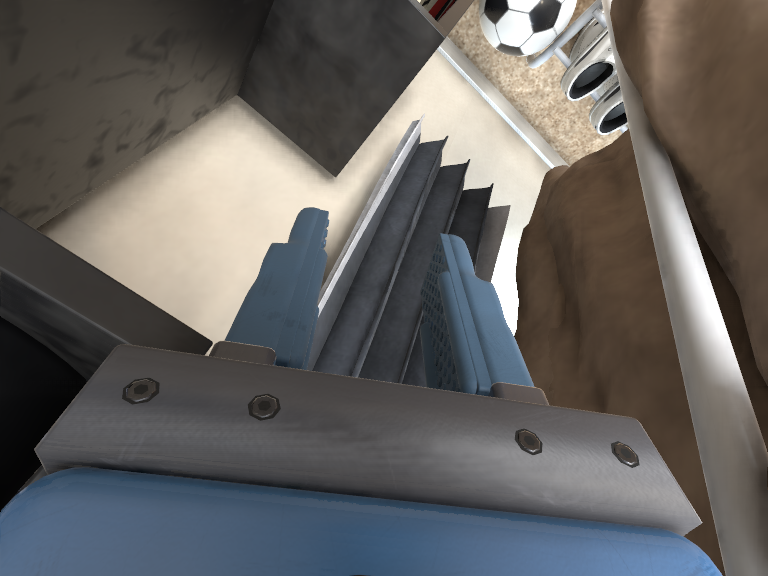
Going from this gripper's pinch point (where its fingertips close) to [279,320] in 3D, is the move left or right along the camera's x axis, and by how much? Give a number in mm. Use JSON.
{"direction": "left", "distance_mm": 21}

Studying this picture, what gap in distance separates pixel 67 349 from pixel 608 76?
105.0 centimetres

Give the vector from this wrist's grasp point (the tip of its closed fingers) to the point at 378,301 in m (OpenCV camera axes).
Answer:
(-0.004, 0.029, 0.295)

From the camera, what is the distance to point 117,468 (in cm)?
5.0

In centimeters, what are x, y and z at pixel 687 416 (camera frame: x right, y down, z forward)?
(22.4, 9.5, 28.8)

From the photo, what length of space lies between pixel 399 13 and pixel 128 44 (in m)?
0.261

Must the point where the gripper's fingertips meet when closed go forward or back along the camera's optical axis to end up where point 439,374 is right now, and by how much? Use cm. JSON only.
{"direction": "back", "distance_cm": 3.6}

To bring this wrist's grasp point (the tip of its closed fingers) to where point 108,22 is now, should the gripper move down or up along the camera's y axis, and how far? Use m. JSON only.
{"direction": "up", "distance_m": 0.155}

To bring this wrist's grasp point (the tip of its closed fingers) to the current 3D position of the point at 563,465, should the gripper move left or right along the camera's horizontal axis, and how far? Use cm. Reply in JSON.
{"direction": "right", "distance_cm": 3.1}

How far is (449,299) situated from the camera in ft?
0.373

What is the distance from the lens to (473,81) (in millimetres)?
1086

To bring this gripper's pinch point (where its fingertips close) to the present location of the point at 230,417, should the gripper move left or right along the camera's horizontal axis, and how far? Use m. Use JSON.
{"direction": "left", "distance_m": 0.020}

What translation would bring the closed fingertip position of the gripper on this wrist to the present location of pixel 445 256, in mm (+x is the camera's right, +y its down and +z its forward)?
(23, 3, -20)

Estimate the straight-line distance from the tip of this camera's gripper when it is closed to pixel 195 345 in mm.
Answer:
75

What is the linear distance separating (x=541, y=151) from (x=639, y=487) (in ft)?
4.143

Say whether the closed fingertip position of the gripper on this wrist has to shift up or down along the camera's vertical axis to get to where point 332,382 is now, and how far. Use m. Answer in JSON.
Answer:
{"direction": "down", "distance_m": 0.030}

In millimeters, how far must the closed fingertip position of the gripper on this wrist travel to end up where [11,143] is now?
262

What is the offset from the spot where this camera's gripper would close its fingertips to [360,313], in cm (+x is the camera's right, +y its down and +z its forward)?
(-2.4, 4.3, 29.0)

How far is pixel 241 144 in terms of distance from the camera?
1.747ft

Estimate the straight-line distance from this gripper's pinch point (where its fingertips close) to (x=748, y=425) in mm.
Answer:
190
